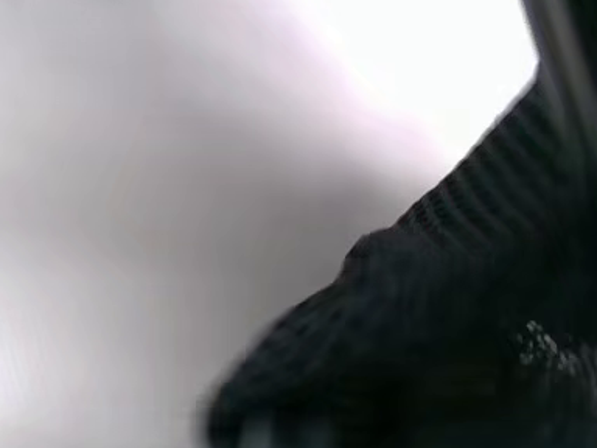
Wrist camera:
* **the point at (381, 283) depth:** 7.2 centimetres
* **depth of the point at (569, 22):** 7.2 centimetres
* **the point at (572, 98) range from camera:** 6.7 centimetres
